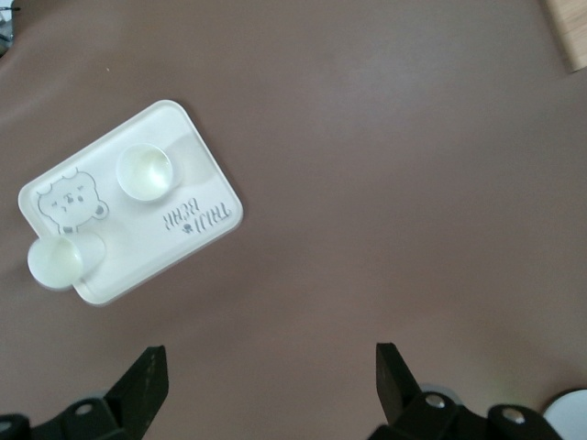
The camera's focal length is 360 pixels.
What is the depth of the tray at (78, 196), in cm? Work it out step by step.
True size ≈ 22.4 cm
Opposite edges: (92, 143), (168, 267)
Size in pixels = sqrt((168 - 92)^2 + (267 - 143)^2) = 145 px
Distance from the camera = focal length * true size / size in pixels = 360 * 22.4 / 145 = 55.6 cm
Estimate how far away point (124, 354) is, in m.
0.599
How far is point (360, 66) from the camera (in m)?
0.526
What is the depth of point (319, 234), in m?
0.564
